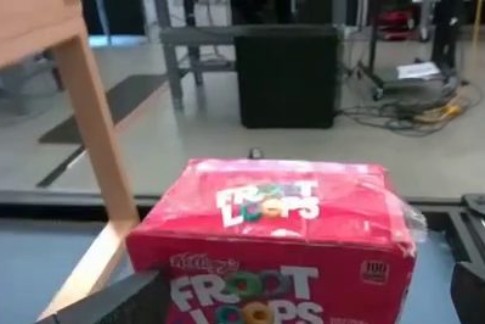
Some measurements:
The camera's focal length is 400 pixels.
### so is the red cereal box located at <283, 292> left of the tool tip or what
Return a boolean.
true

